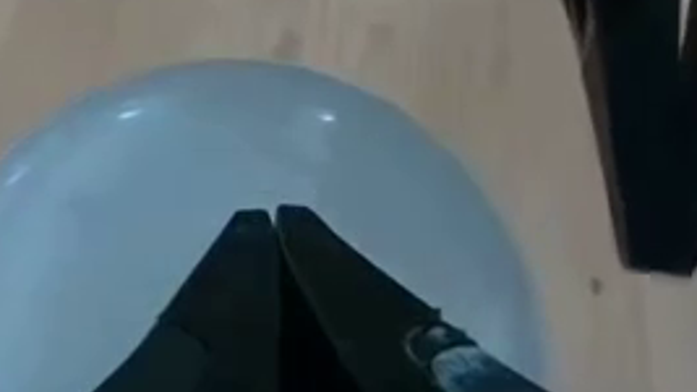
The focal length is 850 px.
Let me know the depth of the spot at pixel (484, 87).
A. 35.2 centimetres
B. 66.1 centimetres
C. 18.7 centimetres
A
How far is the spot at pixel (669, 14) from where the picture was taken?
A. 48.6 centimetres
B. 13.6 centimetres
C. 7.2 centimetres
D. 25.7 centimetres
B
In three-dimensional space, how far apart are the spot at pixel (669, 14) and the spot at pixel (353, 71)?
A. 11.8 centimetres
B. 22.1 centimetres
B
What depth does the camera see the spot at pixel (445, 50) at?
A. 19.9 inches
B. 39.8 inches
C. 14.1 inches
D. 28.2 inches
C
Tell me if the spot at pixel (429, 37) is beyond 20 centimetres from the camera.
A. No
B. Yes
B
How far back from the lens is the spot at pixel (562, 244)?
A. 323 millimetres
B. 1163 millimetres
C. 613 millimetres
A
